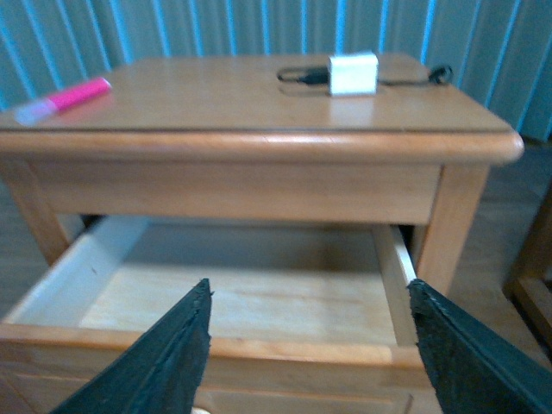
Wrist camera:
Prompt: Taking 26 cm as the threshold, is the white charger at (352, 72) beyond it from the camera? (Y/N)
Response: Y

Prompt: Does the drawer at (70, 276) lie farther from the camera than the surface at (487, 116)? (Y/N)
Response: Y

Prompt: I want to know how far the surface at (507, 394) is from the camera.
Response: about 6.3 cm

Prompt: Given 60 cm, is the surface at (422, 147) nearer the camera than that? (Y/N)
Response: Y

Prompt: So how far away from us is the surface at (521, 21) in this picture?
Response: about 124.5 cm

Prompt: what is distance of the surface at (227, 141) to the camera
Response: about 27.7 cm

